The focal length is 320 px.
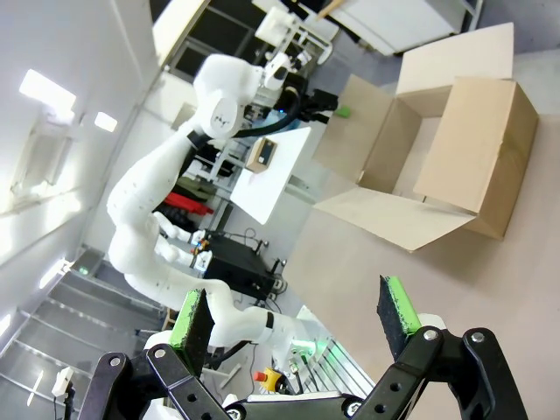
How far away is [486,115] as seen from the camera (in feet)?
1.373

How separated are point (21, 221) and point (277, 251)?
2774 mm

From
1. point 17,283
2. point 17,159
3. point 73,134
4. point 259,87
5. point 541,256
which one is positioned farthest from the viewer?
point 73,134

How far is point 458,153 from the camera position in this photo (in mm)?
445

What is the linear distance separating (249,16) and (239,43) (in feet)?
1.650

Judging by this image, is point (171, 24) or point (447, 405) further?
point (171, 24)

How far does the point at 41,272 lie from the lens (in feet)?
10.404

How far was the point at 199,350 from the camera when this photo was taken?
0.121m

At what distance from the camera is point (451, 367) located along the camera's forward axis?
90mm

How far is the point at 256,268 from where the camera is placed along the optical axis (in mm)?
3183

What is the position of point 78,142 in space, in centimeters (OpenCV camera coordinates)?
(-248.4, -91.8, 332.9)

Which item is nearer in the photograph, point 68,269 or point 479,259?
point 479,259

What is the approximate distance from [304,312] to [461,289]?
69.1 cm

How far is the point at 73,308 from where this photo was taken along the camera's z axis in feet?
11.618

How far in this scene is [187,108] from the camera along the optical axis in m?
5.567

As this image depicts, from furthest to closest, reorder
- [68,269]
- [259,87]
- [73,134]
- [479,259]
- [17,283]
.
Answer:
[68,269]
[73,134]
[17,283]
[259,87]
[479,259]

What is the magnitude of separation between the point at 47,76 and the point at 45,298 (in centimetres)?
278.6

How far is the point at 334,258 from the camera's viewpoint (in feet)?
2.869

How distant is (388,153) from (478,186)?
348mm

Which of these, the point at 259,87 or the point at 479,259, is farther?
the point at 259,87

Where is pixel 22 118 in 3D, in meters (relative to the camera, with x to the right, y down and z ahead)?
(-2.134, -0.813, 1.938)

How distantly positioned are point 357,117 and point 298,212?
2785 mm

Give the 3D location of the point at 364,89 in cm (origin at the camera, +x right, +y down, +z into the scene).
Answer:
(20.6, -30.7, 71.2)
